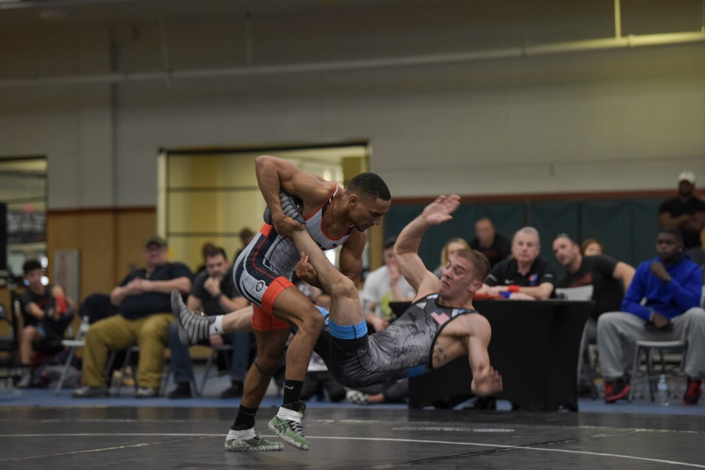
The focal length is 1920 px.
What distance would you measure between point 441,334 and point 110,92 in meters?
18.6

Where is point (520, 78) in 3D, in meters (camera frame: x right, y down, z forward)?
(2.16, -2.02, 24.78)

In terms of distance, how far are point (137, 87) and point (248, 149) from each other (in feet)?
6.08

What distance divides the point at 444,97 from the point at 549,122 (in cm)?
165

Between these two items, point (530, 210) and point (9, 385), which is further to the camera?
point (530, 210)

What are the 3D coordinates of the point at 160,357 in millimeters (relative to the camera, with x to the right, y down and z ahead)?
(-1733, 1108, 17359)

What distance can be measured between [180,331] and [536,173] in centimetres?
1418

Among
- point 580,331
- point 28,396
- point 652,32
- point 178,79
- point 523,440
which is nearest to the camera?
point 523,440

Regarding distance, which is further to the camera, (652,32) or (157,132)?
(157,132)

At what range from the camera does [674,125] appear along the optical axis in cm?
2356

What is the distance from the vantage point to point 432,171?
25.6 m

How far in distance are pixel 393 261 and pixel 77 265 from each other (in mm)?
11861

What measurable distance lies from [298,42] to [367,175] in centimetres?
1815

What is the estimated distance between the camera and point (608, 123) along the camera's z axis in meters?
24.1

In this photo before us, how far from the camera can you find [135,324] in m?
17.6

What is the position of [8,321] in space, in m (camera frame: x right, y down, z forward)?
(-3.20, 0.80, 17.91)

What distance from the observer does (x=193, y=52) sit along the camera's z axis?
27.7 m

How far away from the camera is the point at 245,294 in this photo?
9.31 meters

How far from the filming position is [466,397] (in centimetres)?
1413

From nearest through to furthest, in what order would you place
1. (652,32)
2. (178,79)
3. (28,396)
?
(28,396)
(652,32)
(178,79)

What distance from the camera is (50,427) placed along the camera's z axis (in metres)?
12.2

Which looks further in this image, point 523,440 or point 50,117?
point 50,117

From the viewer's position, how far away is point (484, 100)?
25.1 meters
